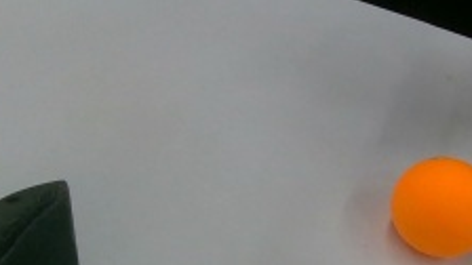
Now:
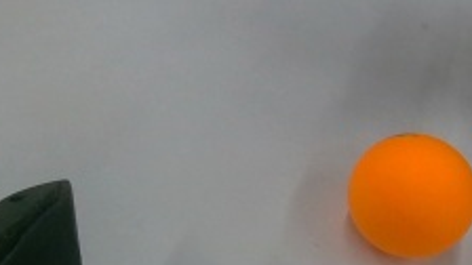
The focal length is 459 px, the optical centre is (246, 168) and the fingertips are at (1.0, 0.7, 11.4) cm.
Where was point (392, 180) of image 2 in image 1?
[428, 191]
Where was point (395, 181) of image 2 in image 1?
[430, 192]
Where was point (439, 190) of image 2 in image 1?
[465, 201]
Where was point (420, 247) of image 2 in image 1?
[451, 247]
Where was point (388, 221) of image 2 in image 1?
[425, 224]
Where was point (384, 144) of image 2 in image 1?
[420, 164]
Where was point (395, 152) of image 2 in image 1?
[429, 170]
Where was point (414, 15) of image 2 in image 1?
[439, 68]
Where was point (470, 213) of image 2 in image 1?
out of view
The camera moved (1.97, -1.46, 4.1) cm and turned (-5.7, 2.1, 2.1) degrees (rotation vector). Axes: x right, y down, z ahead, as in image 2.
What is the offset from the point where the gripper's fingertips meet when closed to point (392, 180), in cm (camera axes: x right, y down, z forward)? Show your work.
In image 1: (428, 191)
Lens distortion: small
With the camera's turn undone = (428, 191) rotated by (5.7, -2.1, -2.1) degrees = (409, 139)
Parallax in y = 139 - 180 = -41 px
Pixels from centre = 139 - 168 = -29 px
Depth = (focal length * move down - pixels from centre * move ahead) / parallax = (459 * (-1.46) - (-29) * 4.1) / (-41) = (-670.14 - (-118.9)) / (-41) = -551.24 / (-41) = 13.4 cm
Right of the camera = (x - centre x) * depth / focal length = (392 - 246) * 13.4 / 459 = 4.3 cm
Down from the camera = (y - centre y) * depth / focal length = (180 - 168) * 13.4 / 459 = 0.4 cm
Offset = (right, down, depth) - fingertips = (4.3, 0.4, 13.4) - (1.0, 0.7, 11.4) = (3.3, -0.3, 2.0) cm
If I closed now, would that point be between the fingertips? no
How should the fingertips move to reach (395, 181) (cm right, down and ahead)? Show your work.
In image 1: (430, 192)
Lens distortion: small
With the camera's turn undone = (430, 192) rotated by (5.7, -2.1, -2.1) degrees = (411, 140)
Parallax in y = 140 - 181 = -41 px
Pixels from centre = 140 - 168 = -28 px
Depth = (focal length * move down - pixels from centre * move ahead) / parallax = (459 * (-1.46) - (-28) * 4.1) / (-41) = (-670.14 - (-114.8)) / (-41) = -555.34 / (-41) = 13.5 cm
Right of the camera = (x - centre x) * depth / focal length = (395 - 246) * 13.5 / 459 = 4.4 cm
Down from the camera = (y - centre y) * depth / focal length = (181 - 168) * 13.5 / 459 = 0.4 cm
Offset = (right, down, depth) - fingertips = (4.4, 0.4, 13.5) - (1.0, 0.7, 11.4) = (3.4, -0.3, 2.1) cm
If I closed now, would that point be between the fingertips? no
